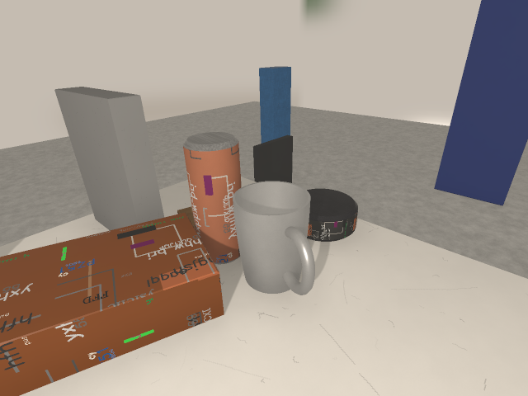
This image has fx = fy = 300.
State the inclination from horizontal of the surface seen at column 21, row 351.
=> 90°
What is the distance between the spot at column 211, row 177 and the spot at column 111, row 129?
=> 102 mm
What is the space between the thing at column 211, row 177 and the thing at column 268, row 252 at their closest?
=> 7 mm
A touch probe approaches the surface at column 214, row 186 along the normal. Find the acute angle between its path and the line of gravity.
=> 90°
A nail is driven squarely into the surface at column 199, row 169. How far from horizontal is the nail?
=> 0°
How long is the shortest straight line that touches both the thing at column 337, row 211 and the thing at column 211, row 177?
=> 67 mm
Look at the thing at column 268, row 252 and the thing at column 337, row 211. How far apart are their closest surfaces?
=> 41 mm
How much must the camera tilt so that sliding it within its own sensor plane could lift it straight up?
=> 26°
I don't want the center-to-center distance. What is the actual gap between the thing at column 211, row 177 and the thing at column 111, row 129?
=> 38 mm
